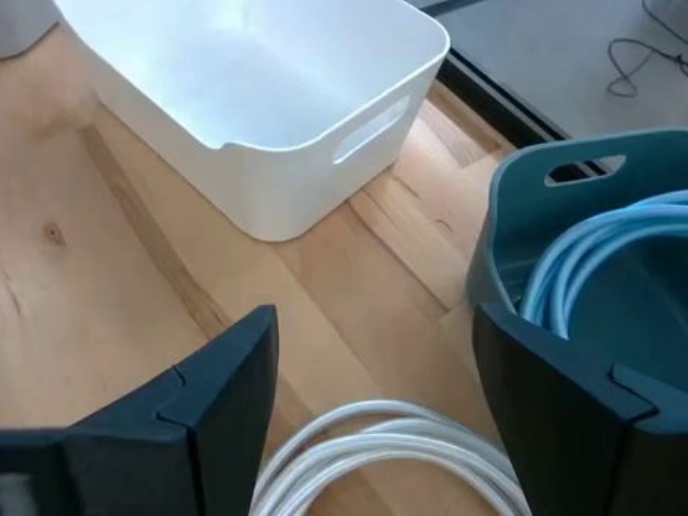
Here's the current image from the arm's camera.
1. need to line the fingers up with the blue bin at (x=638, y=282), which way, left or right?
Right.
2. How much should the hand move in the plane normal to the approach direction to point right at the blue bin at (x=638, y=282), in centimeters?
15.6 cm to the right / 5.5 cm down.
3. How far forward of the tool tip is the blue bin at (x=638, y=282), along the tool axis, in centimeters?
14.8 cm.
